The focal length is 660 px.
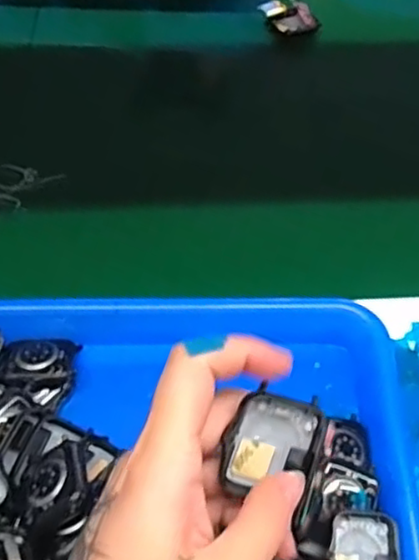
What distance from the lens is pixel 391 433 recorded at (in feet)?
1.196

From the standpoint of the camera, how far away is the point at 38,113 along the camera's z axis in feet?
2.855

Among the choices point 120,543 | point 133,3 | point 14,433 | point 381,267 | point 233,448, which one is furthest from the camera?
point 133,3

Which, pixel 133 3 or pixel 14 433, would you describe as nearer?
pixel 14 433

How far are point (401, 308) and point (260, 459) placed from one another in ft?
0.678

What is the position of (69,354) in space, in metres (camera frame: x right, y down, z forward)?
(-0.084, 0.046, 0.404)

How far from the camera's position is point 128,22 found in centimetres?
65.7

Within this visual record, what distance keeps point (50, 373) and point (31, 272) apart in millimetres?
138

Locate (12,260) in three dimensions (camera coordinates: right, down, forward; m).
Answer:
(-0.145, -0.014, 0.499)

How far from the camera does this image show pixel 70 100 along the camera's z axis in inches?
35.89

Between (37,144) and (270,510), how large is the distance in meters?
0.734

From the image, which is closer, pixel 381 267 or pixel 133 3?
pixel 381 267

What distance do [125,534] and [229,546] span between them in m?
0.039

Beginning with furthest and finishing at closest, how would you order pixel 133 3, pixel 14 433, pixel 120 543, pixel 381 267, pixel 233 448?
pixel 133 3, pixel 381 267, pixel 14 433, pixel 233 448, pixel 120 543

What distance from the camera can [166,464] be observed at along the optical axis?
0.734 ft

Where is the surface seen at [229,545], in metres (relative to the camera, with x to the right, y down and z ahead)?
(0.007, 0.094, 0.230)

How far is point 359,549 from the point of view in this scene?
12.88 inches

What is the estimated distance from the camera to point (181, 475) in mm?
223

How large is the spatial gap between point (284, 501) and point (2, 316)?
9.00 inches

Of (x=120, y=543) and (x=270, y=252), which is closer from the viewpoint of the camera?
(x=120, y=543)

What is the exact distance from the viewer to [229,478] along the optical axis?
26.6cm

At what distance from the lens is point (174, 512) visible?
21.9 centimetres

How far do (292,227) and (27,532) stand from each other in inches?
12.73
